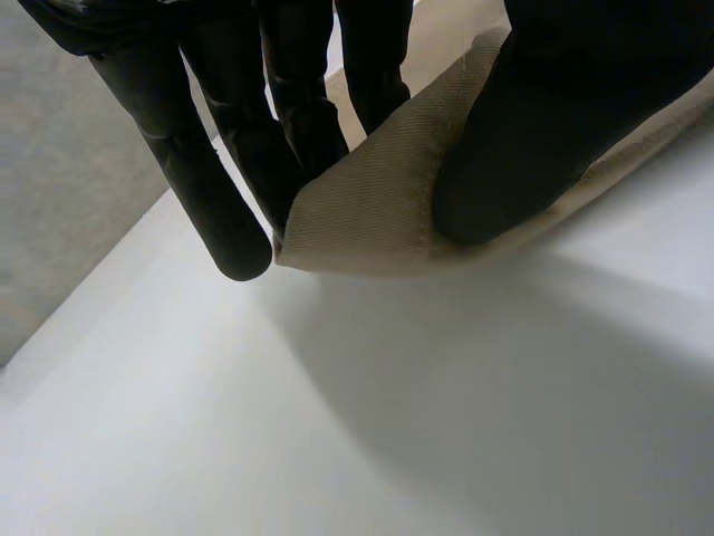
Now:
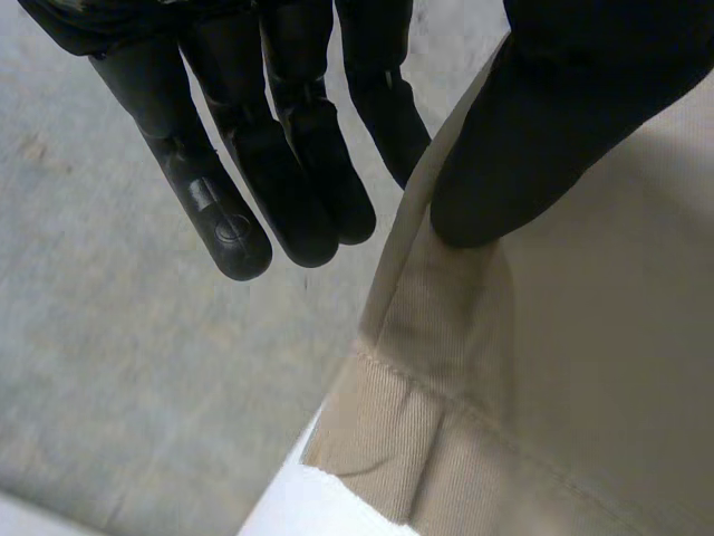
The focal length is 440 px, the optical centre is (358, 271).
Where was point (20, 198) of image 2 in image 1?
out of view
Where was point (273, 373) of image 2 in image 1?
[82, 175]
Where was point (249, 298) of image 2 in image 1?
[54, 77]
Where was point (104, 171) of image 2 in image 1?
out of view
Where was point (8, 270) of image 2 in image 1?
out of view
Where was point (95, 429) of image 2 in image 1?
out of view
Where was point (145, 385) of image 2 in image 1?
out of view
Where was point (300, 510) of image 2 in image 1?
[97, 305]
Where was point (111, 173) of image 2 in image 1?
out of view
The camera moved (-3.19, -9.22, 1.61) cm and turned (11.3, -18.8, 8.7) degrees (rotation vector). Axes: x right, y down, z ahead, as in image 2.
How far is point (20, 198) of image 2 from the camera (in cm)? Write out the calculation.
Same point in image 1: out of view, so can't triangulate
Depth ≈ 44.6 cm
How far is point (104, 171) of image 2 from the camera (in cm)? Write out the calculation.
Same point in image 1: out of view, so can't triangulate
Depth ≈ 46.2 cm
